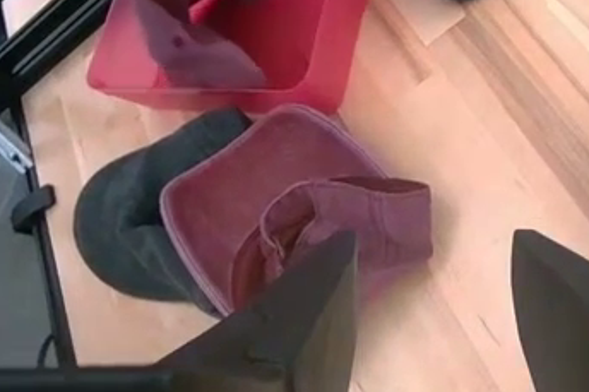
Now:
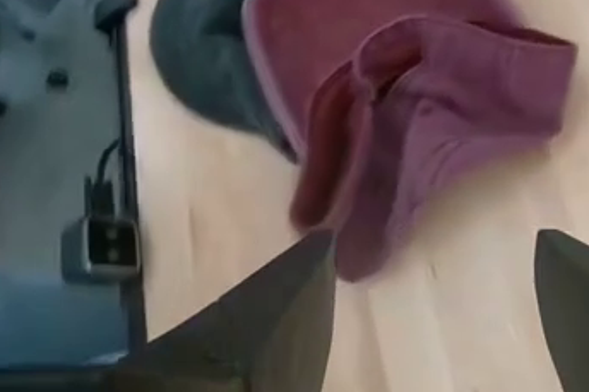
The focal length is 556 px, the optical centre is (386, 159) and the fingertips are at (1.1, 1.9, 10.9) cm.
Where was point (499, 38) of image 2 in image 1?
[369, 192]
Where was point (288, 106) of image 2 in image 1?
[210, 276]
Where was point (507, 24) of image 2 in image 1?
[376, 177]
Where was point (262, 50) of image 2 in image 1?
[181, 232]
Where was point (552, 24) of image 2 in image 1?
[409, 171]
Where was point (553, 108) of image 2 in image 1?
[423, 239]
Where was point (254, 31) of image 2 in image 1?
[171, 217]
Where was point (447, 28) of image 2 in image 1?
[329, 189]
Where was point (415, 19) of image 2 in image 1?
[303, 186]
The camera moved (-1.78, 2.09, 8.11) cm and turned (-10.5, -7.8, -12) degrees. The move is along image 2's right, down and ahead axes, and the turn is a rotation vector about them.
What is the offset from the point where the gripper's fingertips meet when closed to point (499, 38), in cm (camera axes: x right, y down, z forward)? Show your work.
In image 1: (369, 192)
Lens distortion: small
Without the rotation = (369, 192) rotated by (10.5, 7.8, 12) degrees = (449, 94)
Shift in y = 94 − 38 = 56 px
Pixels from centre = 94 − 159 = -65 px
Depth = (focal length × move down − pixels from centre × move ahead) ÷ shift = (556 × 2.09 − (-65) × 8.11) ÷ 56 = (1162.04 − (-527.15)) ÷ 56 = 1689.19 ÷ 56 = 30.2 cm
Right of the camera = (x − centre x) × depth ÷ focal length = (499 − 386) × 30.2 ÷ 556 = 6.1 cm
Down from the camera = (y − centre y) × depth ÷ focal length = (38 − 159) × 30.2 ÷ 556 = -6.6 cm
Offset = (right, down, depth) − fingertips = (6.1, -6.6, 30.2) − (1.1, 1.9, 10.9) = (5.0, -8.5, 19.3) cm
If I closed now, would that point be between the fingertips? no
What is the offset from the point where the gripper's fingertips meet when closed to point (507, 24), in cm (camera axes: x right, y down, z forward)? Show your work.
In image 1: (376, 177)
Lens distortion: small
Without the rotation = (376, 177) rotated by (10.5, 7.8, 12) degrees = (459, 80)
Shift in y = 80 − 24 = 56 px
Pixels from centre = 80 − 159 = -79 px
Depth = (focal length × move down − pixels from centre × move ahead) ÷ shift = (556 × 2.09 − (-79) × 8.11) ÷ 56 = (1162.04 − (-640.69)) ÷ 56 = 1802.73 ÷ 56 = 32.2 cm
Right of the camera = (x − centre x) × depth ÷ focal length = (507 − 386) × 32.2 ÷ 556 = 7.0 cm
Down from the camera = (y − centre y) × depth ÷ focal length = (24 − 159) × 32.2 ÷ 556 = -7.8 cm
Offset = (right, down, depth) − fingertips = (7.0, -7.8, 32.2) − (1.1, 1.9, 10.9) = (5.9, -9.7, 21.3) cm
If I closed now, would that point be between the fingertips? no
